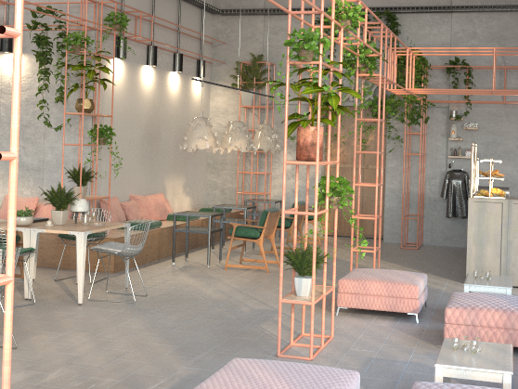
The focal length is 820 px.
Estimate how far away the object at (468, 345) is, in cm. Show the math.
Edge pixels: (452, 344), (481, 347)
Physical size ≈ 21.0 cm
Size in the image = √((481 − 452)² + (347 − 344)²) = 29 px
Depth = focal length × physical size ÷ size in the image = 820 × 21.0 ÷ 29 = 593.8 cm
